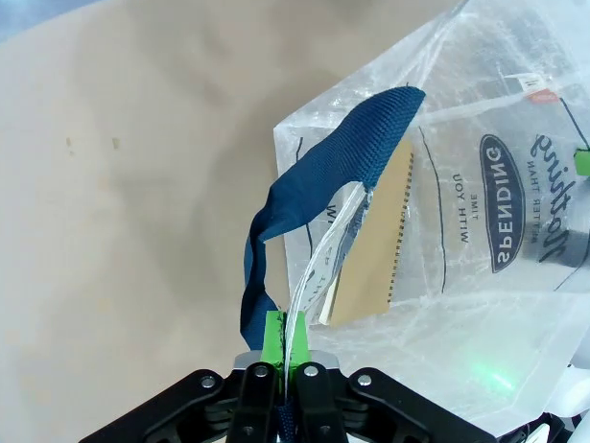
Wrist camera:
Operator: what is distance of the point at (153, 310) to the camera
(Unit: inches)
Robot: around 13.9 in
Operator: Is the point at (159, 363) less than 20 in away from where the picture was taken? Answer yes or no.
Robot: yes
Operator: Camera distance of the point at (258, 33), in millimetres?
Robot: around 374 mm
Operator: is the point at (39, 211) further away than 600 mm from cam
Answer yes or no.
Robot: no
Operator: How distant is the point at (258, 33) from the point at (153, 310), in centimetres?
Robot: around 34.3 cm
